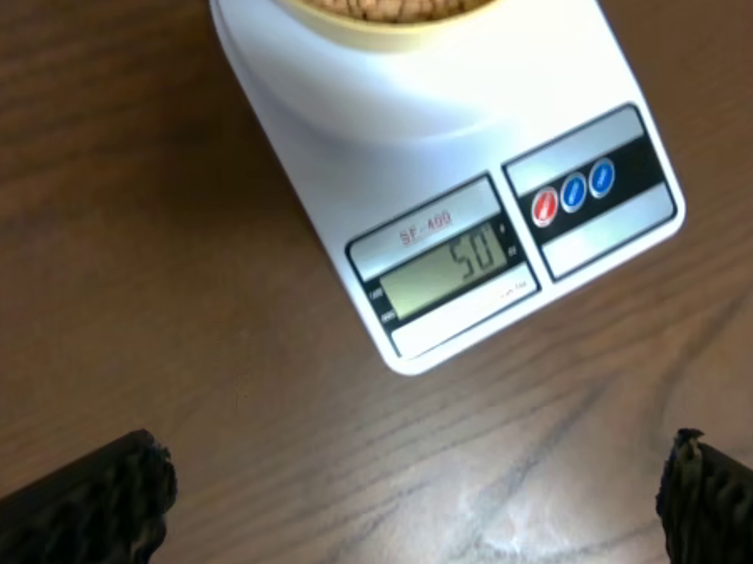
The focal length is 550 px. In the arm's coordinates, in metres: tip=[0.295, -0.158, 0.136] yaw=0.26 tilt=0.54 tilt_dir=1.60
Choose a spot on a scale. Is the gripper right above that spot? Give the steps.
Scale: pixel (471, 151)
Going straight down, the gripper lands at: (377, 380)
Offset right in the picture ≈ 0.035 m
Offset up in the picture ≈ 0.096 m
Picture right, in the arm's axes = (cos(yaw), sin(yaw)) = (cos(0.26), sin(0.26)) = (0.966, 0.257)
Picture up, in the arm's axes = (-sin(yaw), cos(yaw)) = (-0.257, 0.966)
Move = offset right * picture right + offset up * picture up = 0.035 * (0.966, 0.257) + 0.096 * (-0.257, 0.966) = (0.009, 0.102) m
Goal = tip + move = (0.295, -0.158) + (0.009, 0.102) = (0.304, -0.056) m
Distance to move = sqrt(0.009^2 + 0.102^2) = 0.102 m
Lined up (within 0.02 m)? 0.102 >= 0.02, so no
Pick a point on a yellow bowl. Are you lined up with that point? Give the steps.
Yellow bowl: pixel (365, 35)
Going straight down, the gripper lands at: (377, 380)
Offset right in the picture ≈ -0.010 m
Offset up in the picture ≈ 0.117 m
Picture right, in the arm's axes = (cos(yaw), sin(yaw)) = (cos(0.26), sin(0.26)) = (0.966, 0.257)
Picture up, in the arm's axes = (-sin(yaw), cos(yaw)) = (-0.257, 0.966)
Move = offset right * picture right + offset up * picture up = -0.010 * (0.966, 0.257) + 0.117 * (-0.257, 0.966) = (-0.040, 0.110) m
Goal = tip + move = (0.295, -0.158) + (-0.040, 0.110) = (0.255, -0.048) m
Distance to move = sqrt((-0.040)^2 + 0.110^2) = 0.117 m
Lined up (within 0.02 m)? 0.117 >= 0.02, so no
